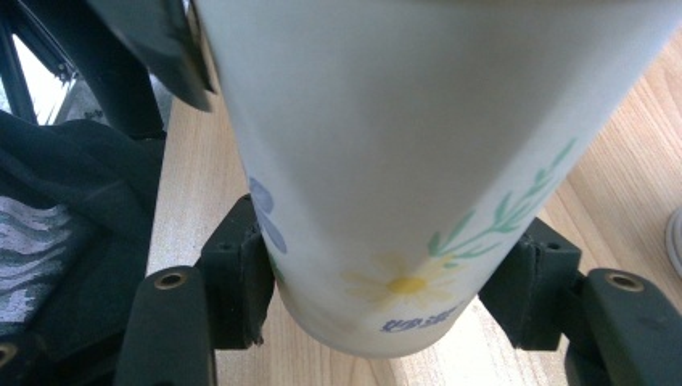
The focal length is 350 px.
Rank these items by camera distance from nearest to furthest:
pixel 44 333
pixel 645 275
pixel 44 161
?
1. pixel 645 275
2. pixel 44 333
3. pixel 44 161

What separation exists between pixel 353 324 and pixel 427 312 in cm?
1.6

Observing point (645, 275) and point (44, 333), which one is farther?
point (44, 333)

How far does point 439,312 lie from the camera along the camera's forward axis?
0.074m

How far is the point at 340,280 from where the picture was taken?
0.064 meters

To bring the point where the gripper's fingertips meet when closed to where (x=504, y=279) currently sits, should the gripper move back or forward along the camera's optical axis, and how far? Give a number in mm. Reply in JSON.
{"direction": "back", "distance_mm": 30}

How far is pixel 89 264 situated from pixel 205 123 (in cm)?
11.7

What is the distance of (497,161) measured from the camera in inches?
1.67

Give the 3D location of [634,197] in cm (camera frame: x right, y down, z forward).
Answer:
(16.0, 0.2, 18.8)

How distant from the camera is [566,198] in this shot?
7.42 inches

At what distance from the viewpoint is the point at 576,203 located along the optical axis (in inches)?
7.37

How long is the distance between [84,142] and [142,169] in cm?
5.7

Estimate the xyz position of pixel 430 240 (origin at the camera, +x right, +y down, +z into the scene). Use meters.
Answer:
(0.014, 0.007, 0.054)

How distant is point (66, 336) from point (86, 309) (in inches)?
0.64

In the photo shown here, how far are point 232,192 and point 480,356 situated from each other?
149 mm

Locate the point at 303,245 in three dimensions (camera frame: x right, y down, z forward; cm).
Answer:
(-0.6, 0.9, 6.1)

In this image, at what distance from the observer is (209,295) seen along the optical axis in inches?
2.83

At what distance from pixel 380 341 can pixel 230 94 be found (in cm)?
6.2

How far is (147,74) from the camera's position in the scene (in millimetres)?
422

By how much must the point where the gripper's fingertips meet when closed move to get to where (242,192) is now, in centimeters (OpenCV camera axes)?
(-6.4, -0.7, 8.5)

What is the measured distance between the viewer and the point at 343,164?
0.044 m

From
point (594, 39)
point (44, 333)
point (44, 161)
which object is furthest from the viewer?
point (44, 161)

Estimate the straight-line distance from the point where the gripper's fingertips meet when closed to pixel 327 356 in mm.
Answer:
78

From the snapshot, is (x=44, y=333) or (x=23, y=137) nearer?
(x=44, y=333)

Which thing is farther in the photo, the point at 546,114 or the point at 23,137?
the point at 23,137

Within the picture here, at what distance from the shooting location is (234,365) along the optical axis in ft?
0.498

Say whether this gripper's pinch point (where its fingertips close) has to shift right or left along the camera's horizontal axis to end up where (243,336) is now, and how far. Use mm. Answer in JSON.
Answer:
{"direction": "left", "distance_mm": 29}
